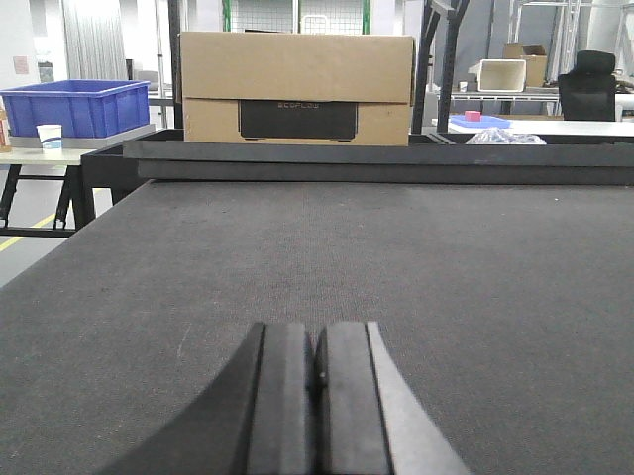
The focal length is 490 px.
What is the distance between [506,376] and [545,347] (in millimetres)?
67

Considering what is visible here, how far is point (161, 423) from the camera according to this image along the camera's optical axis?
0.335 m

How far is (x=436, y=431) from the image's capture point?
82 mm

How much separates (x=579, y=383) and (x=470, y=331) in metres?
0.096

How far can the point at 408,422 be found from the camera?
0.083 m

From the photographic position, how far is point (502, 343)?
0.432 m

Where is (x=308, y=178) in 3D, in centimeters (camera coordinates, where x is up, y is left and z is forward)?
(7.4, -0.6, 98.6)

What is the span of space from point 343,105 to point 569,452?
0.760 m

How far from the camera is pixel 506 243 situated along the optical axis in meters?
0.672

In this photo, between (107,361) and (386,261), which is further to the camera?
(386,261)

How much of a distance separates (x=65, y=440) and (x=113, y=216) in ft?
1.660

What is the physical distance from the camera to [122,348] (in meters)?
0.419

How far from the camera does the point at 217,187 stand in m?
0.948

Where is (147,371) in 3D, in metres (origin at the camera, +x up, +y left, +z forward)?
(-0.122, 0.123, 0.387)

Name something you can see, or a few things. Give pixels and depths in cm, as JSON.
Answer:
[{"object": "paper cup", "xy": [50, 135], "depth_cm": 142.8}, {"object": "blue bin", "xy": [74, 108], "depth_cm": 149.1}, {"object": "cardboard box", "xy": [298, 89], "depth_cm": 95.9}, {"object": "belt", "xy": [317, 248], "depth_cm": 64.2}]

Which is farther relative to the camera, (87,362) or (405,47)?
(405,47)

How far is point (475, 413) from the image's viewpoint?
1.128ft
